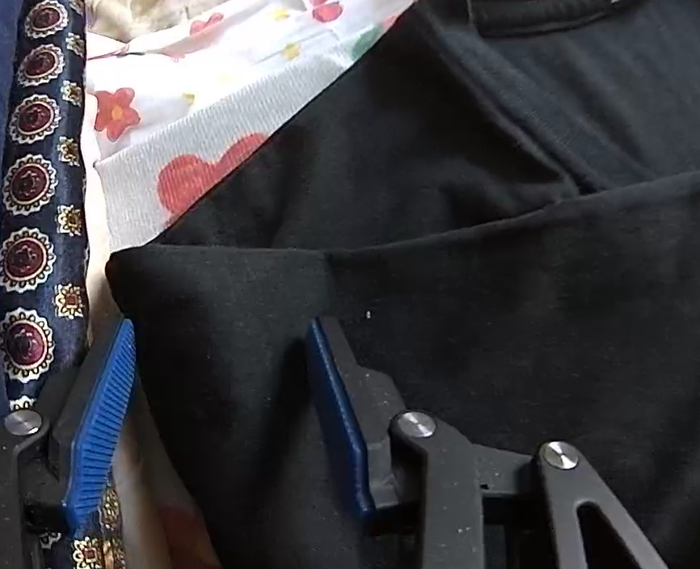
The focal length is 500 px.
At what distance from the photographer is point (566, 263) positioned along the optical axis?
13.0 cm

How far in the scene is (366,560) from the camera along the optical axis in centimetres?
11.2

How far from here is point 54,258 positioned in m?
0.095

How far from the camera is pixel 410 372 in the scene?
127 millimetres

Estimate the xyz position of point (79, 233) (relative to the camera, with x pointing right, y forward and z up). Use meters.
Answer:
(-0.063, 0.105, 0.011)

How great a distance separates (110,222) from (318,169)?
8.1cm

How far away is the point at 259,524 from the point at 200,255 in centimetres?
6.8

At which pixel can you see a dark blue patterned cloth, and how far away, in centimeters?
(39,183), 9.6 centimeters

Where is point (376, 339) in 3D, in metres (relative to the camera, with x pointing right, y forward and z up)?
(0.007, 0.131, -0.014)

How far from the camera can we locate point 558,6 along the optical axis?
0.513 ft

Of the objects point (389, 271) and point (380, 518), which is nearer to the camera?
point (380, 518)

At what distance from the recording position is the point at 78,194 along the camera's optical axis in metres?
0.107

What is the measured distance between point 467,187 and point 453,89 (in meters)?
0.033

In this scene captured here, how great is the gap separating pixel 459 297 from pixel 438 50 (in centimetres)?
8.1

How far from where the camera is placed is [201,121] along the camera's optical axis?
175mm

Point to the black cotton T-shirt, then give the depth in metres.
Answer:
[516, 312], 0.128 metres

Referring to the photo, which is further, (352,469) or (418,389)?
(418,389)

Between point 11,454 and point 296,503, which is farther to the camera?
point 296,503

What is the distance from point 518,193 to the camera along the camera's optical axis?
0.457 ft
